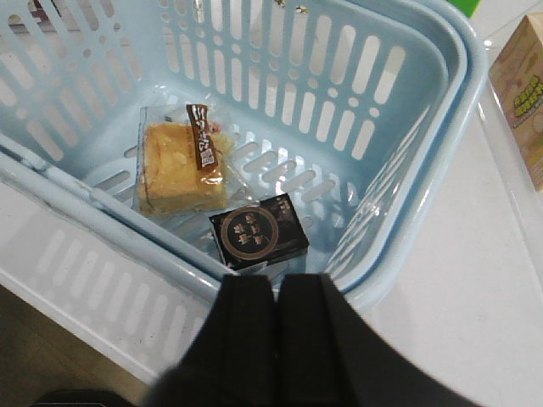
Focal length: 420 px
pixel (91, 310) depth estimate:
36 cm.
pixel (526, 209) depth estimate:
41 cm.
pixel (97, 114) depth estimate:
40 cm.
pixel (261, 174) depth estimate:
41 cm.
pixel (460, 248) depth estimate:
39 cm.
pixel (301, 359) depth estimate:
8 cm.
